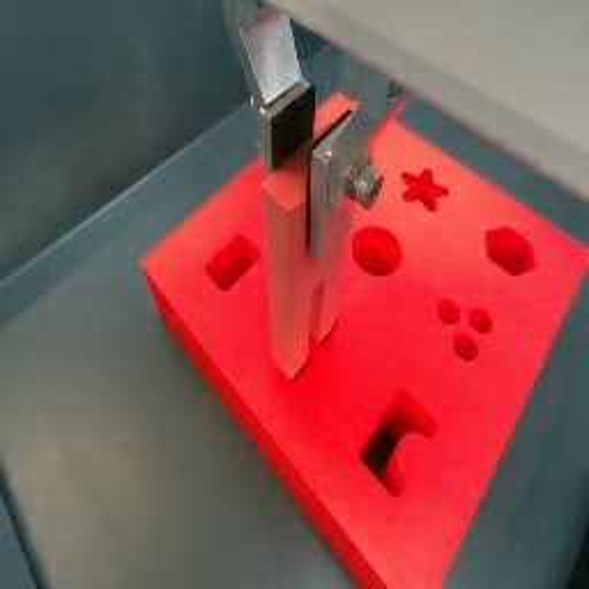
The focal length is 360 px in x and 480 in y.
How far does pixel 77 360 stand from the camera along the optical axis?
0.270m

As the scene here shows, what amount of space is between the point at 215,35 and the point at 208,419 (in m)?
0.292

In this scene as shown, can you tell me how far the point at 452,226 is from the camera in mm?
263

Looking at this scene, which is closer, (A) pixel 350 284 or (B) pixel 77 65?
(A) pixel 350 284

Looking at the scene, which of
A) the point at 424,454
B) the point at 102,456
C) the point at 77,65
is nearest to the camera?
the point at 424,454

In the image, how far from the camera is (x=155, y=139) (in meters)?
0.358

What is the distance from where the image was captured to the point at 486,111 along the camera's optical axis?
64 millimetres

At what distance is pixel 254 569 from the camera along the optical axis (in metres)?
0.209

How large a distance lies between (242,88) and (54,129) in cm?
19.7

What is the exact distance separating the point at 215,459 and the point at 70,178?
229 mm

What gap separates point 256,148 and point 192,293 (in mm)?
187

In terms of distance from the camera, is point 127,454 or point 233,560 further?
point 127,454

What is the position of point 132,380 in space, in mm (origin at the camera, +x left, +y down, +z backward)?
(114, 48, -263)

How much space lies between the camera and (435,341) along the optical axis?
8.69 inches

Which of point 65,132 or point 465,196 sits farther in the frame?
point 65,132

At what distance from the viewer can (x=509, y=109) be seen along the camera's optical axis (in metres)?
0.062

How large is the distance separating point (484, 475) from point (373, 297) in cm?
9.7

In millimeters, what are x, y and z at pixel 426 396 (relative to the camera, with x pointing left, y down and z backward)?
(-79, 44, -204)

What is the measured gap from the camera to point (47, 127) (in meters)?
0.294

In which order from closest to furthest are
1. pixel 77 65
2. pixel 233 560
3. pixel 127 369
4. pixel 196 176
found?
pixel 233 560
pixel 127 369
pixel 77 65
pixel 196 176

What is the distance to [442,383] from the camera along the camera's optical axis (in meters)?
0.208

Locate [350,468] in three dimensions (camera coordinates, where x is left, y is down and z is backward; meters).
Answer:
(-0.033, 0.068, -0.187)

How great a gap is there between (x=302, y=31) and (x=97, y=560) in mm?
452
